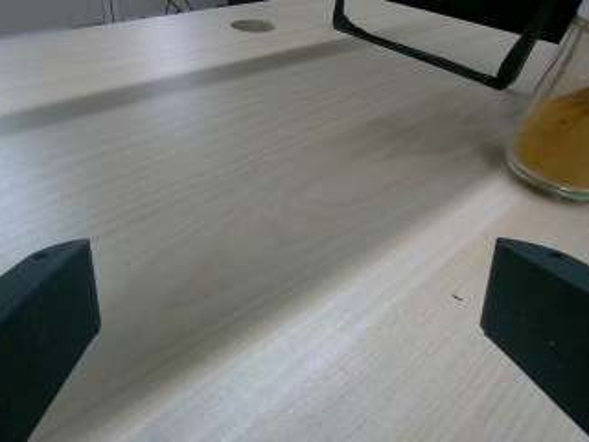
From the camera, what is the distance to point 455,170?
0.832 ft

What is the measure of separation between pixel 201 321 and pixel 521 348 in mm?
104

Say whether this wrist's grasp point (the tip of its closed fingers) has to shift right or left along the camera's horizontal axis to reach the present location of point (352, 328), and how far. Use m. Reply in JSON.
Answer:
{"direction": "right", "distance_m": 0.023}

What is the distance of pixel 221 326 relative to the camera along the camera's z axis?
149mm

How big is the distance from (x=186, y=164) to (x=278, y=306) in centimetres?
11.0

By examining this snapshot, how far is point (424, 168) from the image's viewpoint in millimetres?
251

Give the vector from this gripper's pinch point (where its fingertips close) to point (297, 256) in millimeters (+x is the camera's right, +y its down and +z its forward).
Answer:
(2, 9, 67)

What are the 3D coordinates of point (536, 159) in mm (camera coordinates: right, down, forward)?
(134, -34, 235)

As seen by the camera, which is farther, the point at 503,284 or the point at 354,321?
the point at 354,321

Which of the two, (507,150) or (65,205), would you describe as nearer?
(65,205)

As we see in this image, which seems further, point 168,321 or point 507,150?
point 507,150

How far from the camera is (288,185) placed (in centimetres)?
22.2

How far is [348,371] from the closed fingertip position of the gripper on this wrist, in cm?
5.7

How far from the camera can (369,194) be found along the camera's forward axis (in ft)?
0.737

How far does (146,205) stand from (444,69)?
326 millimetres

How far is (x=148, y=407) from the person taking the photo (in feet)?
0.402

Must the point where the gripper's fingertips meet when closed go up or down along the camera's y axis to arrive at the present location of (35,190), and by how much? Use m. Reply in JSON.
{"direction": "up", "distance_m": 0.023}

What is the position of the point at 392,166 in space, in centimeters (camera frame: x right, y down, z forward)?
(5.9, -3.3, 25.0)

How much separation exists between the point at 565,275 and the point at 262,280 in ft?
0.367

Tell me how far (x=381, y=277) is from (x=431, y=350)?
37 mm

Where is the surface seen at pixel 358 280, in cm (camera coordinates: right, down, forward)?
(2.7, 2.6, 17.5)

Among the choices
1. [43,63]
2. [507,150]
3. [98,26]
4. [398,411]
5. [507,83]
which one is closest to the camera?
[398,411]

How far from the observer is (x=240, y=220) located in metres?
0.196

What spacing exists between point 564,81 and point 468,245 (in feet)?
0.320

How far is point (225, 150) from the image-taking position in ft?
0.796

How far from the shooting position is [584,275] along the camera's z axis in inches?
3.04

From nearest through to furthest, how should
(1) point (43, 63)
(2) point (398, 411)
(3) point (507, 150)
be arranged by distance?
(2) point (398, 411), (3) point (507, 150), (1) point (43, 63)
